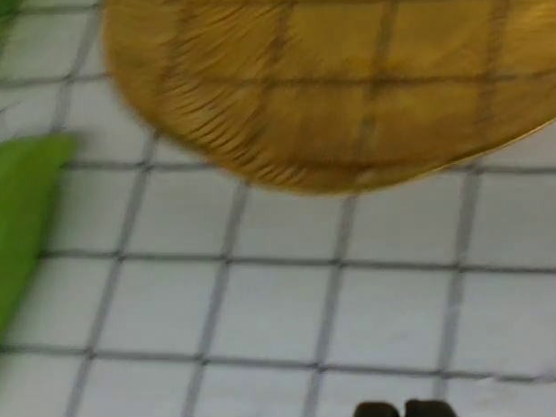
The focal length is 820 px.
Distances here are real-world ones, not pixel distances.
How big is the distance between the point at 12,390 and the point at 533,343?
0.702 feet

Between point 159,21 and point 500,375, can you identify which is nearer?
point 500,375

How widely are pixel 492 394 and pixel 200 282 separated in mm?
129

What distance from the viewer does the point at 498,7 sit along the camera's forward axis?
0.35 meters

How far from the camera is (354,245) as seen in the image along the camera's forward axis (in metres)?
0.33

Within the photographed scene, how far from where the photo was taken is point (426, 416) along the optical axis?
10.5 cm

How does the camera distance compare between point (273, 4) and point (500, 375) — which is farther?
point (273, 4)

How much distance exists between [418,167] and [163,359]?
0.13 metres

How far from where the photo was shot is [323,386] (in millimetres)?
311

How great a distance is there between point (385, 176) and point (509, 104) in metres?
0.06

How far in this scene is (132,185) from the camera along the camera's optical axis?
37.5 cm

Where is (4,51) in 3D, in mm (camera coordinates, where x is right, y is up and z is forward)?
(-133, 77, 430)

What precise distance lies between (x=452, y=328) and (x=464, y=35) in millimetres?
128

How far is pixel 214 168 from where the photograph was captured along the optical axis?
0.36 meters

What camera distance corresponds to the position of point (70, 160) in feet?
1.28

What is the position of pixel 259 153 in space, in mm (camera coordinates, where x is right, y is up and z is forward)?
(-8, 23, 344)

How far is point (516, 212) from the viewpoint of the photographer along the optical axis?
12.31 inches

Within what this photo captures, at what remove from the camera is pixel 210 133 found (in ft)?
1.16

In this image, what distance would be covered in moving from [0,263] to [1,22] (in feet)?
0.49

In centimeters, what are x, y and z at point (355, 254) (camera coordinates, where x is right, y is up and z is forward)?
(3.1, -1.8, 32.8)
